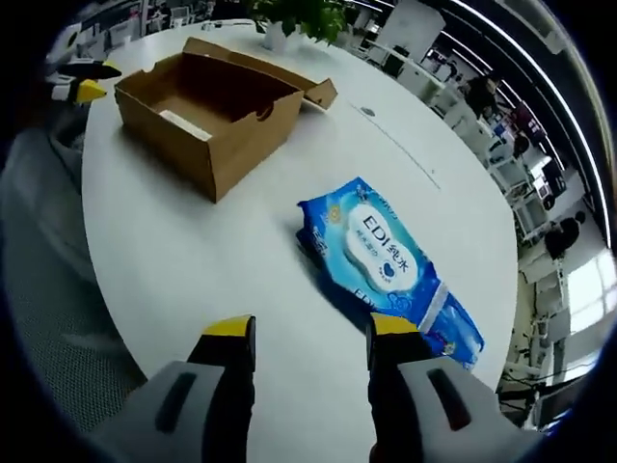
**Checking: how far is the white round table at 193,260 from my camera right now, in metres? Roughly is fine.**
around 0.18 m

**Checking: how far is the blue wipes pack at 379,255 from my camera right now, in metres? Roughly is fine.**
around 0.20 m

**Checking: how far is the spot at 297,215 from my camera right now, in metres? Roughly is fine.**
around 0.24 m

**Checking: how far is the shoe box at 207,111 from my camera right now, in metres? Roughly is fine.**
around 0.28 m

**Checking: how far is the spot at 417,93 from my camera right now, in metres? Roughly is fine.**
around 2.12 m

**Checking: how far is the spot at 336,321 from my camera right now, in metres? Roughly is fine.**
around 0.20 m

